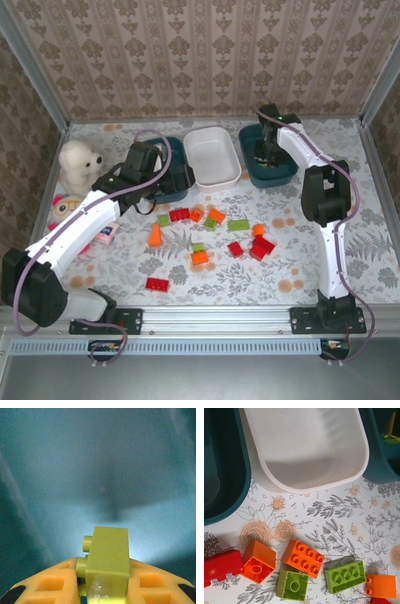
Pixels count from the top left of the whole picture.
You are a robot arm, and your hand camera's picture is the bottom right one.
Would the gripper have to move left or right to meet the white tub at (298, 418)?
Right, that's it.
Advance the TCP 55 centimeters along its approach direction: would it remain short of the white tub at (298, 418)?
Nope
